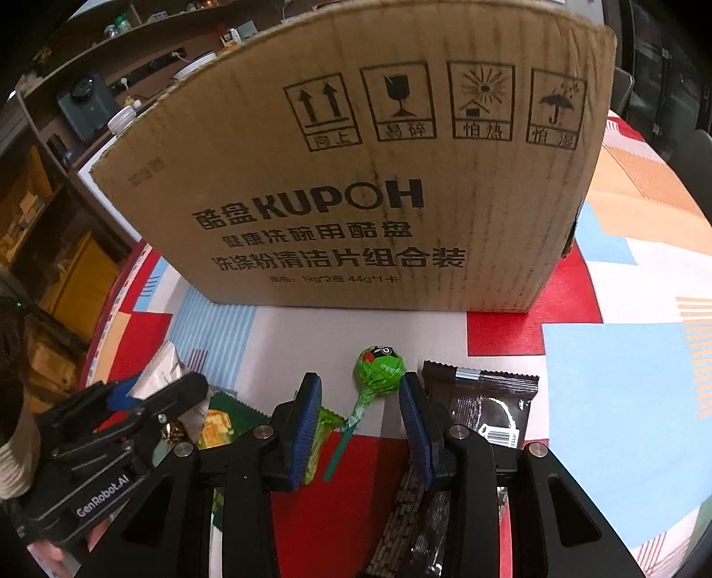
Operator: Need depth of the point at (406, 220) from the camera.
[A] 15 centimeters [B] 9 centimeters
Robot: B
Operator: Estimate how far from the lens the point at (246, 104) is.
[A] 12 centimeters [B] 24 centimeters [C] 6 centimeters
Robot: C
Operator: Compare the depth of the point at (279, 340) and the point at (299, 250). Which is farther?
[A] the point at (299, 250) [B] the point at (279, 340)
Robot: B
